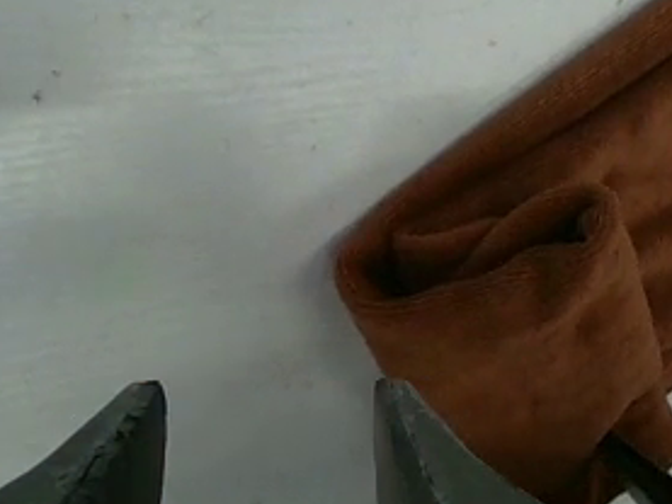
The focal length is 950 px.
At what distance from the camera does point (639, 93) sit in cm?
26.7

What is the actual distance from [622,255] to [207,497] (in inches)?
5.16

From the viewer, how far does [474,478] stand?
0.102 metres

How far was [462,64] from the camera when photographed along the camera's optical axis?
247 millimetres

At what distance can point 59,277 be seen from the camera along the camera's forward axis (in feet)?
0.713

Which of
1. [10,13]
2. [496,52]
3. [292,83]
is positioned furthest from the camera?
[496,52]

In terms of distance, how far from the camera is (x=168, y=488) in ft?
0.850

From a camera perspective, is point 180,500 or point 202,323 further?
point 180,500

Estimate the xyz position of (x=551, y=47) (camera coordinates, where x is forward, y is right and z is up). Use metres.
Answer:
(0.259, 0.059, 0.056)

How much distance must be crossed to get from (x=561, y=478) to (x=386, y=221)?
99 mm

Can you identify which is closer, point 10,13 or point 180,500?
point 10,13

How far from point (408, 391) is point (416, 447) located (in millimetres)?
27

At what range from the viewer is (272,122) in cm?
22.7

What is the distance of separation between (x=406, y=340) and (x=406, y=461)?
126 mm

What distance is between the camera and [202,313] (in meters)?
0.240

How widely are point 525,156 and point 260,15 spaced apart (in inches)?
3.50

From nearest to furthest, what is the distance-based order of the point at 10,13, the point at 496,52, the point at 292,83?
1. the point at 10,13
2. the point at 292,83
3. the point at 496,52

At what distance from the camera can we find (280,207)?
23.8cm

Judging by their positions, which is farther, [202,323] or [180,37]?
[202,323]

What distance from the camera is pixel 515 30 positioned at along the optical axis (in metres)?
0.251

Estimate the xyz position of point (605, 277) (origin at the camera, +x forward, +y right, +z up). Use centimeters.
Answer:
(23.4, 6.6, -0.6)

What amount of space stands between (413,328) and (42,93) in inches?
4.02

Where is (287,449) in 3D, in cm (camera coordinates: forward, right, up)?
(27.4, -1.4, -5.7)
